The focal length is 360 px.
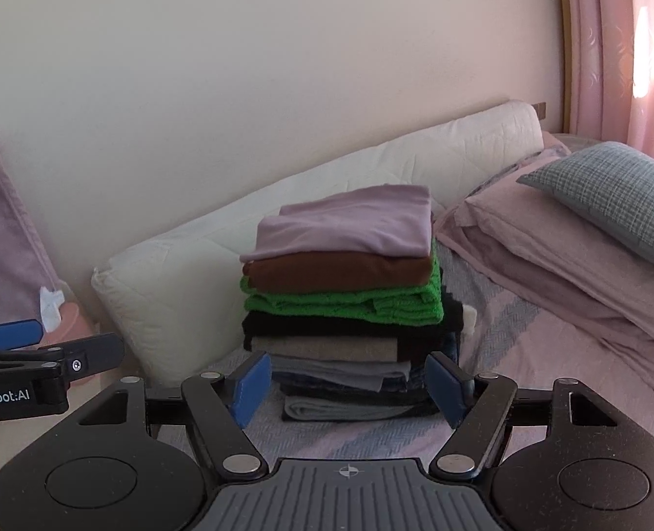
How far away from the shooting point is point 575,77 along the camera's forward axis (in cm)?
127.3

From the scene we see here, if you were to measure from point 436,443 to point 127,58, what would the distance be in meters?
0.931

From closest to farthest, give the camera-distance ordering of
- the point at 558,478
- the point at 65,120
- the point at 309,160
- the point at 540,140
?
1. the point at 558,478
2. the point at 65,120
3. the point at 309,160
4. the point at 540,140

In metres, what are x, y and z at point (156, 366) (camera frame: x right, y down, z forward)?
(-0.364, 0.212, 0.700)

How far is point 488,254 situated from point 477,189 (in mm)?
237

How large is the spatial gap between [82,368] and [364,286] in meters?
0.348

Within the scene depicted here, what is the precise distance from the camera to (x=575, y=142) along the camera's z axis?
1333 mm

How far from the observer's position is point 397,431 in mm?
551

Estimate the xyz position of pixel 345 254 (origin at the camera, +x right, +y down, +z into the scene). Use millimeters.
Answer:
(22, -13, 433)

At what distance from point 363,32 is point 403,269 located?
0.746 meters

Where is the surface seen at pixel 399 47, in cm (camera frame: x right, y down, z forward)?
(19.6, -62.0, 89.4)

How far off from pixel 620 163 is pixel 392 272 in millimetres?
594

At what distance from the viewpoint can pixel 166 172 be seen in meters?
0.739

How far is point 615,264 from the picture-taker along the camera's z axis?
1.841ft

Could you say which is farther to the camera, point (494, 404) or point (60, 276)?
point (60, 276)

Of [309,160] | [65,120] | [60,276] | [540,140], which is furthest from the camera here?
[540,140]

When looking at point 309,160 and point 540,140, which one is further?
point 540,140

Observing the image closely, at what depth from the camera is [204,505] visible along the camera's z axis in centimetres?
4.7

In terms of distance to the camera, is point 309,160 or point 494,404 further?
point 309,160

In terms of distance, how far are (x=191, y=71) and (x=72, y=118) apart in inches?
10.84

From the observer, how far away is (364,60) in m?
0.862

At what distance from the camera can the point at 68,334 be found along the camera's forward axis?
56.2 cm

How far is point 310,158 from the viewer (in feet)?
2.972
